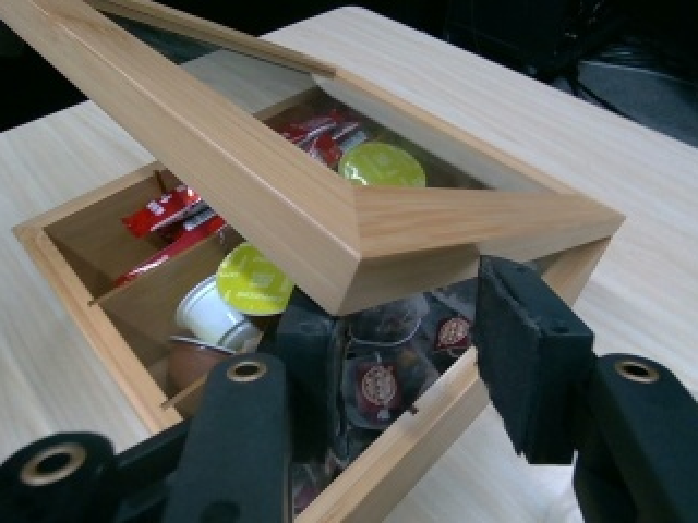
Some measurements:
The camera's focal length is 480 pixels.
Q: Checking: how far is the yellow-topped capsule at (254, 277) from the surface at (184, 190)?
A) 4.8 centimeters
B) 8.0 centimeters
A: B
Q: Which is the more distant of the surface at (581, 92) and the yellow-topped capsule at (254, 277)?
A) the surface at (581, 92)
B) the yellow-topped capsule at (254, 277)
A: A
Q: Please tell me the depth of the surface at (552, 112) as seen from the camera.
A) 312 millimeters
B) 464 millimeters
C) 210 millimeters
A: B
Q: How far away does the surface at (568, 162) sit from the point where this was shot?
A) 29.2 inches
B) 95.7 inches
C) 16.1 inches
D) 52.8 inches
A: C
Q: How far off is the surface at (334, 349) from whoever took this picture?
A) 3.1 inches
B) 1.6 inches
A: A
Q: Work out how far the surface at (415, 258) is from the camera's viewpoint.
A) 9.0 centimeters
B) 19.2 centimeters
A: A
